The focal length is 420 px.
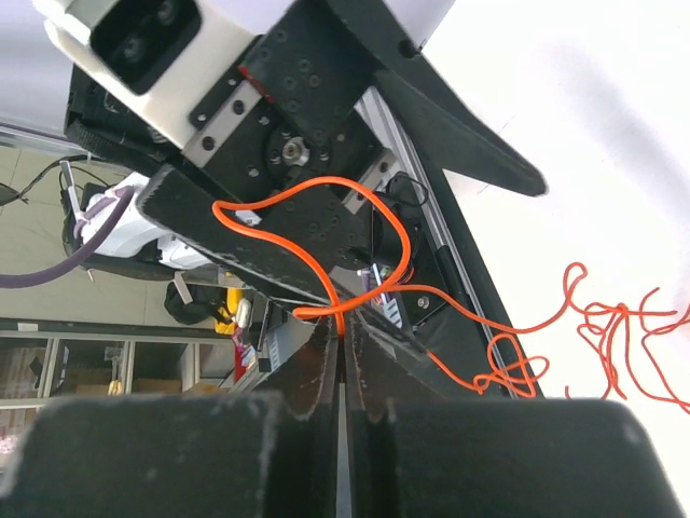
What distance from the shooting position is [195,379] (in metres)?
2.659

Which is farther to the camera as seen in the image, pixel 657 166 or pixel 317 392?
pixel 657 166

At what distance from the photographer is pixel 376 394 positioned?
0.075 meters

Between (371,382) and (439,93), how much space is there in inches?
5.26

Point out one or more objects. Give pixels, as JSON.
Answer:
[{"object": "orange cable", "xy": [405, 242]}]

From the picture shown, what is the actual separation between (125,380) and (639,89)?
105.80 inches

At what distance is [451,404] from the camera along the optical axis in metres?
0.033

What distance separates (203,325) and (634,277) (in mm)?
2696

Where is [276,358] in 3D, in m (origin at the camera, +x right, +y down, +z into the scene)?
(-0.136, 0.183, 0.820)

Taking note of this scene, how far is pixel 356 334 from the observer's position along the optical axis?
11.3cm

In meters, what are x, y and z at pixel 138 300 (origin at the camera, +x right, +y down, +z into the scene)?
(-1.244, 0.214, 2.505)

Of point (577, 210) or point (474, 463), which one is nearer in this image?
point (474, 463)

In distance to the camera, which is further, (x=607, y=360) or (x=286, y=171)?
(x=607, y=360)

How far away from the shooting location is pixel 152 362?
262.3 centimetres

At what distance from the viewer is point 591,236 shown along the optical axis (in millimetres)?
338

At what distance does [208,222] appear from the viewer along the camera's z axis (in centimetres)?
16.2

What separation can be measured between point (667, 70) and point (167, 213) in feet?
1.177

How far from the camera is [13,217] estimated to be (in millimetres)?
2317
